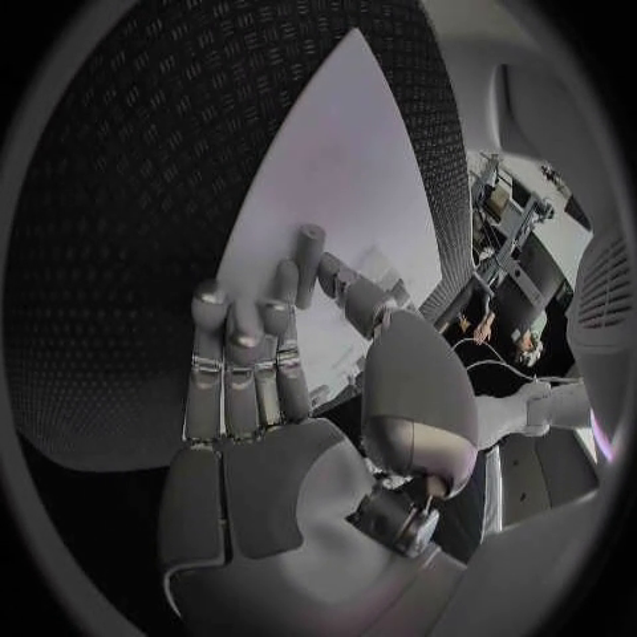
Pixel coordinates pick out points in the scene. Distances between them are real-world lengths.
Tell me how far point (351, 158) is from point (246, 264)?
8.1 centimetres

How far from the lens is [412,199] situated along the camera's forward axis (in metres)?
0.13

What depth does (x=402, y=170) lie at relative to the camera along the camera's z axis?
10.7cm

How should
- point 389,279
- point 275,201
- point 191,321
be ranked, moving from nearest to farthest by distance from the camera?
point 275,201 → point 191,321 → point 389,279

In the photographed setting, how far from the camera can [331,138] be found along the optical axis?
7.6 centimetres

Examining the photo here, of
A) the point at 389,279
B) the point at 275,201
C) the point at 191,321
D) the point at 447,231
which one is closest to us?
the point at 275,201

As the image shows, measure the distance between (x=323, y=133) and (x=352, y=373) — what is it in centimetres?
35.0

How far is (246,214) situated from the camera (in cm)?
8.3

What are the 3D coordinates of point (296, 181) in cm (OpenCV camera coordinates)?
(-0.9, -5.8, 8.4)

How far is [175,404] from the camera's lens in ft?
0.50

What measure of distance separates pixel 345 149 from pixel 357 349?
243 mm

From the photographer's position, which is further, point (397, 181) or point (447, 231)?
point (447, 231)

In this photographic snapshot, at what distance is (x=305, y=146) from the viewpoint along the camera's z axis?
0.243 ft

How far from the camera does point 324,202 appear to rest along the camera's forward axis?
0.10 metres

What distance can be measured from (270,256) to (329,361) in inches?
7.14

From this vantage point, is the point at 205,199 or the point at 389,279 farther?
the point at 389,279

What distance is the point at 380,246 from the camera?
0.15 metres

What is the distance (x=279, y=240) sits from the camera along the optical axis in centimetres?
10.3

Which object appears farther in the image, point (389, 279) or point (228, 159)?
point (389, 279)

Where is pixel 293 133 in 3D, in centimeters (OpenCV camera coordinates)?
(-0.9, -7.0, 6.7)

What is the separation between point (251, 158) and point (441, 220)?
22.6 centimetres

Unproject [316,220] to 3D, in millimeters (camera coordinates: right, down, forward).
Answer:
(2, -49, 106)

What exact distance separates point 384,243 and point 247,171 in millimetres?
124
